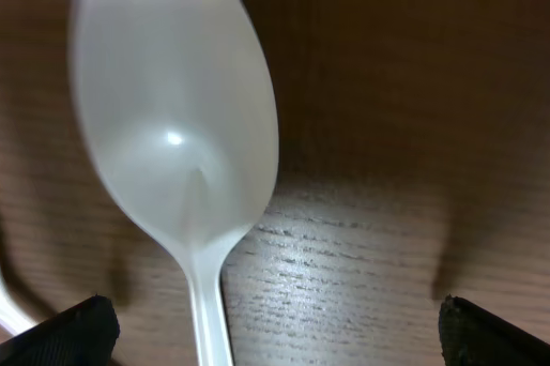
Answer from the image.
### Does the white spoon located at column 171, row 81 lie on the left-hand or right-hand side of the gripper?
left

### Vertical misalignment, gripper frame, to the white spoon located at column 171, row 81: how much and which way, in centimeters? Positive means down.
-6.1

